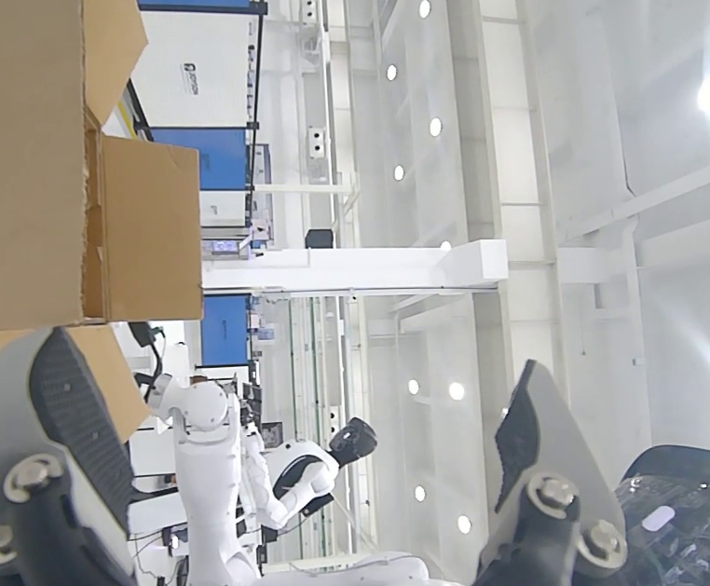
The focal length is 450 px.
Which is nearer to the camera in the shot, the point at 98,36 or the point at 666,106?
the point at 98,36

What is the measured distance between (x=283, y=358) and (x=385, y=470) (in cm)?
235.9

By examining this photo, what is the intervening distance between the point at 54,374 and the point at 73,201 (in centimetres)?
11.4

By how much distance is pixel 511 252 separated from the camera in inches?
194.97

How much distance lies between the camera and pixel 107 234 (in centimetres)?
50.3

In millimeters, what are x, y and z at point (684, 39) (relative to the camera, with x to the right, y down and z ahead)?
(2607, -2014, 3815)

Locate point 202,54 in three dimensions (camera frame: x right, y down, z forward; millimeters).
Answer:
(-1057, -1660, 3117)

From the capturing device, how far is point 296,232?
6754 mm

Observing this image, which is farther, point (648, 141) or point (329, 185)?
point (329, 185)

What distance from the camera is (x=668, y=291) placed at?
4165 millimetres

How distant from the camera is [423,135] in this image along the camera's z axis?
6.194m

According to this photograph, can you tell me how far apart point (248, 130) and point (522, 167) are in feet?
9.569

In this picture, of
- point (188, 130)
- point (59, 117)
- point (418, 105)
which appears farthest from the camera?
point (418, 105)

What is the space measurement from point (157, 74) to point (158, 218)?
336.8 cm

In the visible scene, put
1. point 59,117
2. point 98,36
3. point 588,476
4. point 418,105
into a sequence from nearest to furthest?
1. point 588,476
2. point 59,117
3. point 98,36
4. point 418,105

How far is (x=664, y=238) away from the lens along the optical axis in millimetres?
4142

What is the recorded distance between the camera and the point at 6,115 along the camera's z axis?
18.5cm

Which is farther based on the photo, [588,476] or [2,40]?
[2,40]

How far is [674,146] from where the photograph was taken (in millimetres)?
3970

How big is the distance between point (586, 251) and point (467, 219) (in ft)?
4.534

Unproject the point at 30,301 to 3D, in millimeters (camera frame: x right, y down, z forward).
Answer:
(-145, 3, 181)

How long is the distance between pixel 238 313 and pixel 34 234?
6579 millimetres

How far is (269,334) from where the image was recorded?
7.099 metres
